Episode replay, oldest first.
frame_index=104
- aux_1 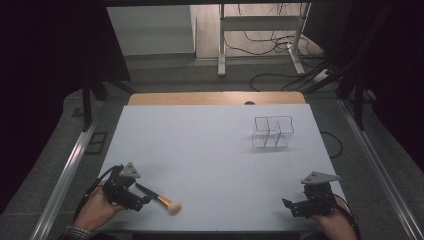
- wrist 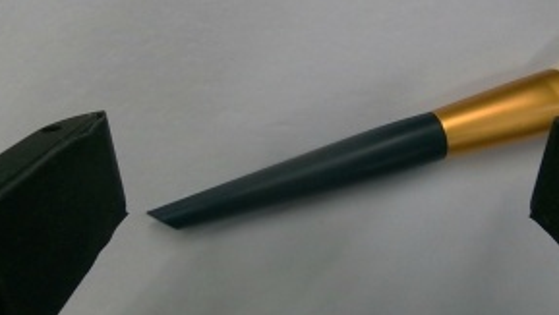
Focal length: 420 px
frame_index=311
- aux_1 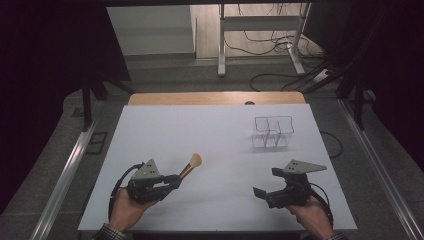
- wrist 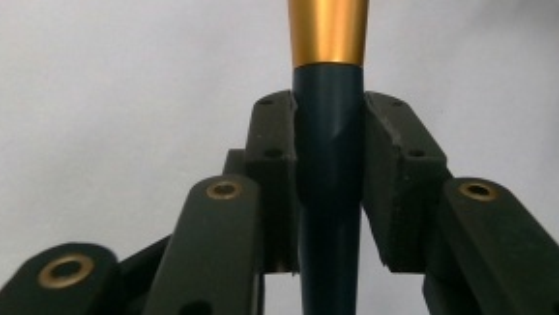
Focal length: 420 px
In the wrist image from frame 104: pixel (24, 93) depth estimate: 16.0 cm
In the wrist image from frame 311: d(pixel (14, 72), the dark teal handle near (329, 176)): 22.5 cm
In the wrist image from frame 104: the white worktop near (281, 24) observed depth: 15.9 cm
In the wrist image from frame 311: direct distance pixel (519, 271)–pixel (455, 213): 1.6 cm
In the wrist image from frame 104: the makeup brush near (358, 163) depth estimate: 13.4 cm
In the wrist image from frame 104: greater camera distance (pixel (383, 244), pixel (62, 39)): pixel (62, 39)
